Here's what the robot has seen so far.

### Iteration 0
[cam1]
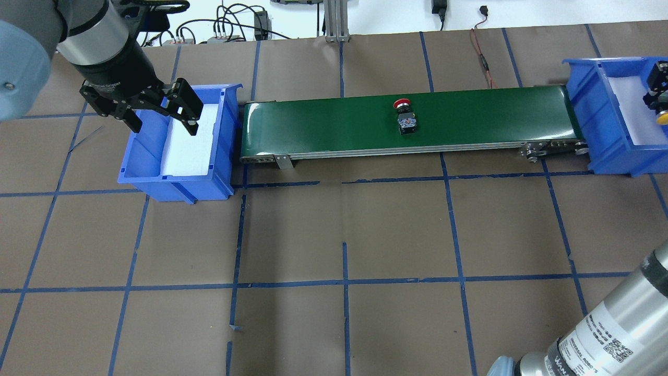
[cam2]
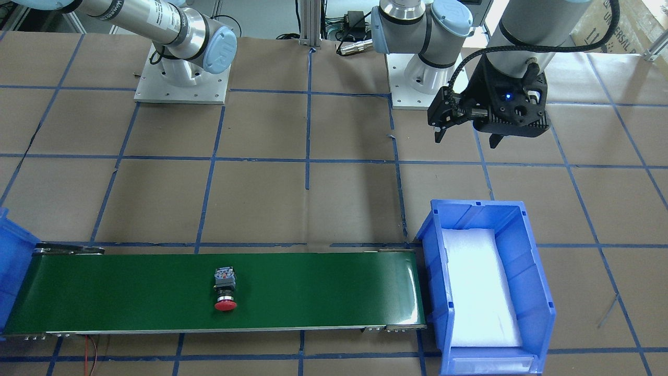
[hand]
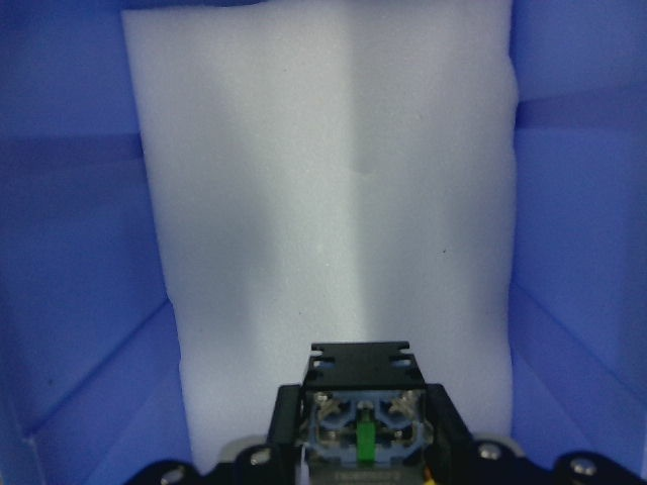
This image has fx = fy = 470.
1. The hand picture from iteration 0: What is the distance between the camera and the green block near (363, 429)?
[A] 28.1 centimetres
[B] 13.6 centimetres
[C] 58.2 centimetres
B
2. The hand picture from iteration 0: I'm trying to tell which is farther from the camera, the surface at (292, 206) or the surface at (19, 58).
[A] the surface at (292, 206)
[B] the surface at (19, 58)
A

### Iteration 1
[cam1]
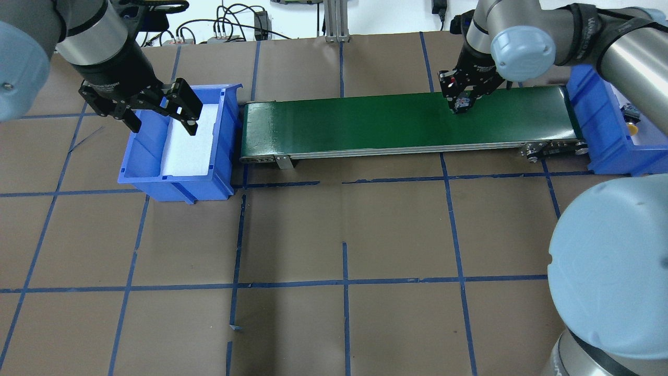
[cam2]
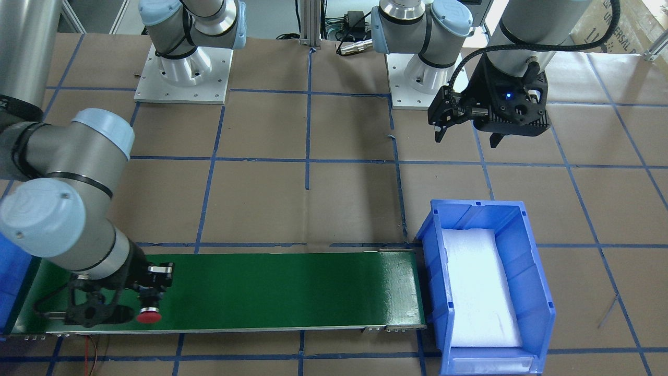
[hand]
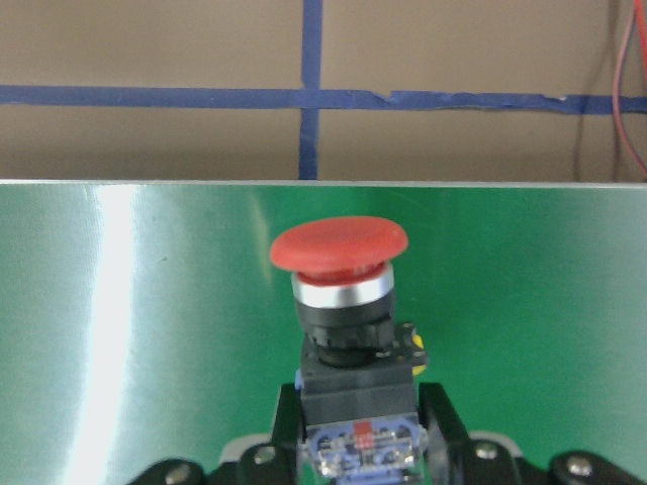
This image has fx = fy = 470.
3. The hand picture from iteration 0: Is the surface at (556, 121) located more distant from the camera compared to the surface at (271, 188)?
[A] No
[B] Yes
A
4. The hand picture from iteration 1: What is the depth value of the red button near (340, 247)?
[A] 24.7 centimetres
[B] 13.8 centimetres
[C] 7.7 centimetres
B
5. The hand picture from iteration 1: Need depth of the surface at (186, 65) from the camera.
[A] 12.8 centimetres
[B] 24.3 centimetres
B
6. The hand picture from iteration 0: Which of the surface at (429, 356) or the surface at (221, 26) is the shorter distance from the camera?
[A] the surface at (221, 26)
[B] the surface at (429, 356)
A
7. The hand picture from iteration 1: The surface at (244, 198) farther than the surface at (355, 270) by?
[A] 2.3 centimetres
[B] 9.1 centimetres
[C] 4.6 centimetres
C
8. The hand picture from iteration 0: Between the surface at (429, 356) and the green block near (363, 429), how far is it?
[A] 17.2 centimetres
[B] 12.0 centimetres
B
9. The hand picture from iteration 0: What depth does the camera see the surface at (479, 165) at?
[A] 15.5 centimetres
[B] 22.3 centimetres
B
